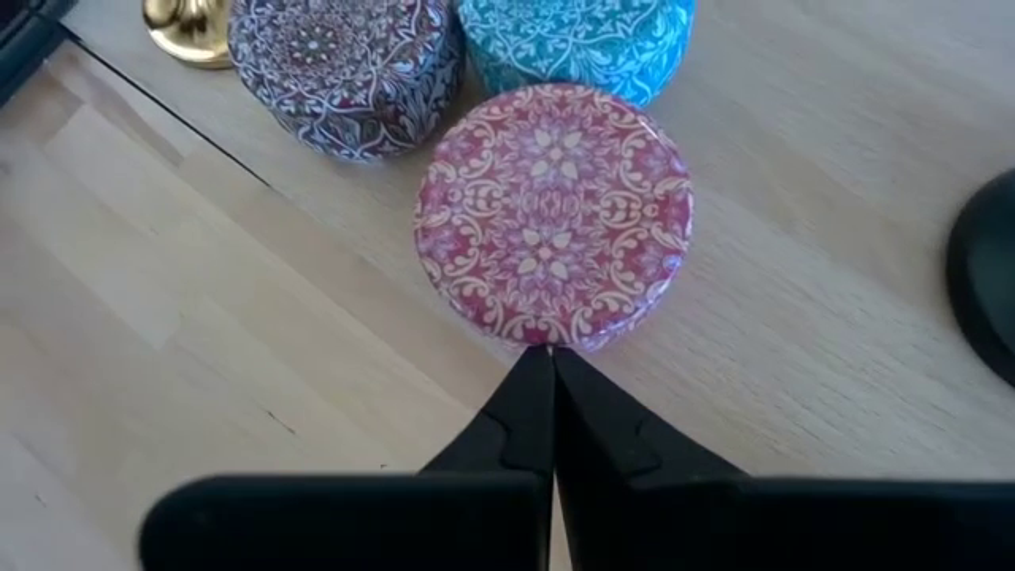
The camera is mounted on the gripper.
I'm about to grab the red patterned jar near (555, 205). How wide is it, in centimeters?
6.1
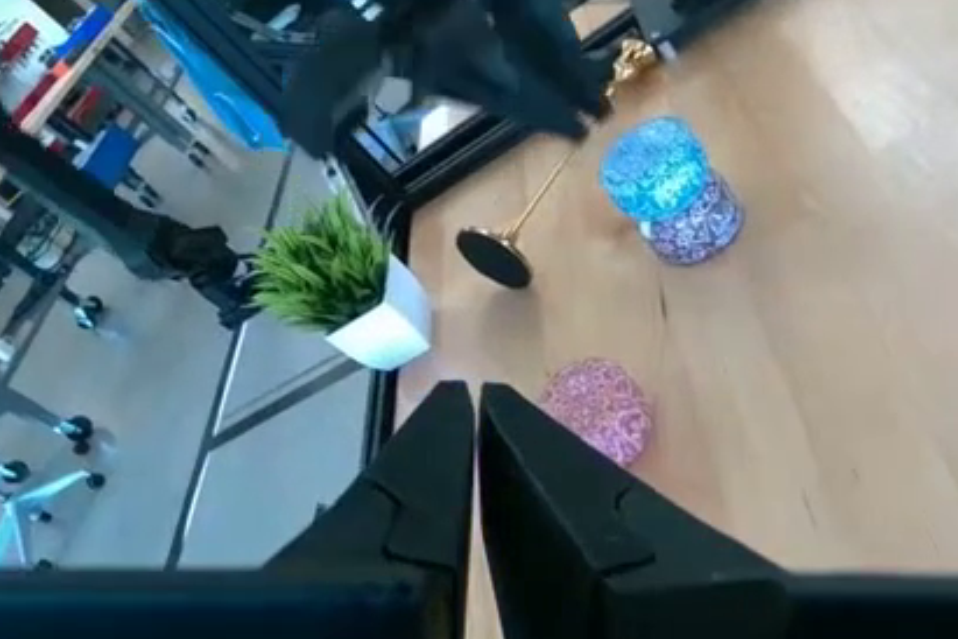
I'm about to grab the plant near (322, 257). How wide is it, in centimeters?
11.3
